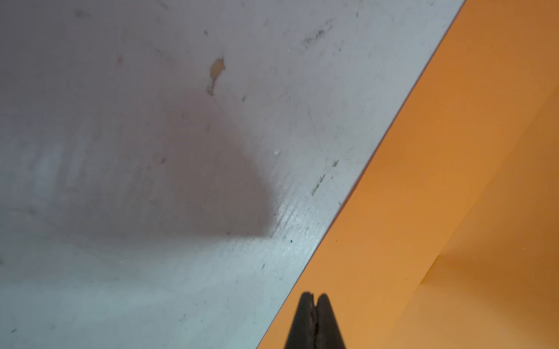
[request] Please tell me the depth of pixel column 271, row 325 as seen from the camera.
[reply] 13.6 centimetres.
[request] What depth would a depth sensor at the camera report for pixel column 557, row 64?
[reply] 12.2 centimetres.
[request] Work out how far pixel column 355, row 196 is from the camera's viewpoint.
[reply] 11.8 centimetres.
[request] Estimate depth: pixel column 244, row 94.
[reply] 8.2 centimetres.
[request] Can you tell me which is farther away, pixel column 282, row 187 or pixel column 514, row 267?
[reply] Pixel column 514, row 267.
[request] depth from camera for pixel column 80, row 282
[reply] 9.3 centimetres.
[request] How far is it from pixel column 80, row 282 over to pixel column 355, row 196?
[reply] 10.6 centimetres.
